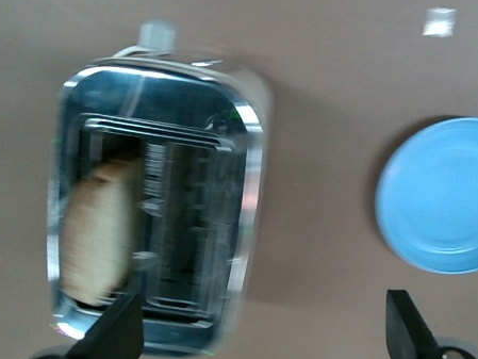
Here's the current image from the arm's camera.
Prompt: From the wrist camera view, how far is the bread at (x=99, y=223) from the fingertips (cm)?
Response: About 17.9 centimeters.

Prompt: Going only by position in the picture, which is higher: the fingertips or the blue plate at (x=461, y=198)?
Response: The blue plate at (x=461, y=198).

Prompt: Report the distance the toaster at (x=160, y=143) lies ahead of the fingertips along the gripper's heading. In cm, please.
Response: About 14.6 centimeters.

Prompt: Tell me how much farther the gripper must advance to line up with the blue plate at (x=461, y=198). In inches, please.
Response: About 13.4 inches.

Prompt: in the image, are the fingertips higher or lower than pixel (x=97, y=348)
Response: Higher.

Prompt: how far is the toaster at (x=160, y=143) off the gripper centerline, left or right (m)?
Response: 0.088 meters left.

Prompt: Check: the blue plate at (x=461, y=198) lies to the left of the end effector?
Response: No.

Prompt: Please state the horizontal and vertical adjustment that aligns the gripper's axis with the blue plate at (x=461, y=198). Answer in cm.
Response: 21.7 centimeters right, 3.4 centimeters down.

